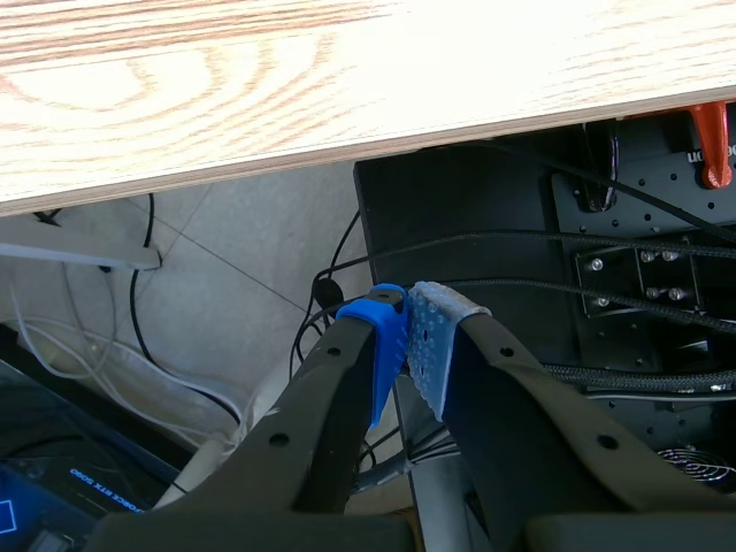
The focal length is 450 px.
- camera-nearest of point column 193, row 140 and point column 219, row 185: Point column 193, row 140
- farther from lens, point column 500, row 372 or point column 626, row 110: Point column 626, row 110
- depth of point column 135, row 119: 13 cm
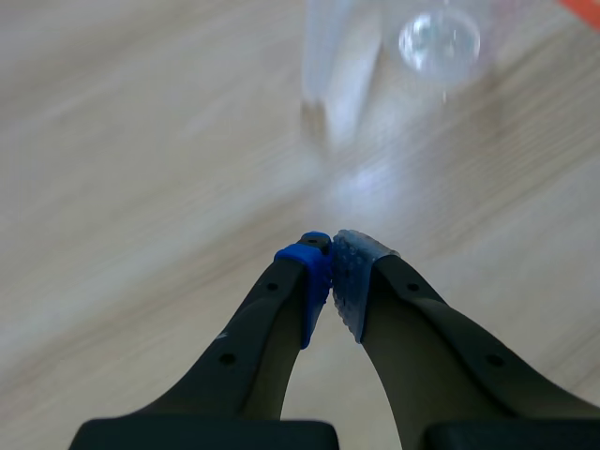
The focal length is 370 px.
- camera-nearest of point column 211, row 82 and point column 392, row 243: Point column 392, row 243
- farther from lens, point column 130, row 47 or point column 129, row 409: Point column 130, row 47
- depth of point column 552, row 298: 19 cm
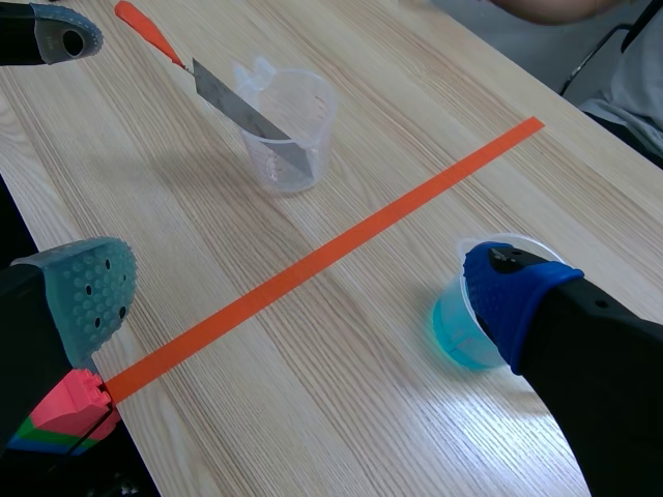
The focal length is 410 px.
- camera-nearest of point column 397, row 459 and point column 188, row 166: Point column 397, row 459
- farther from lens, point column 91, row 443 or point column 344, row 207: Point column 344, row 207
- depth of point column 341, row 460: 30 cm
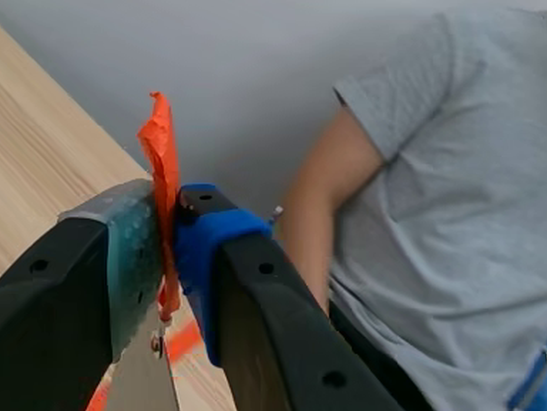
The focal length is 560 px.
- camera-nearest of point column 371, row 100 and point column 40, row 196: Point column 40, row 196
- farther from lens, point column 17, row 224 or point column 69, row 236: Point column 17, row 224
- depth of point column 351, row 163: 84 cm
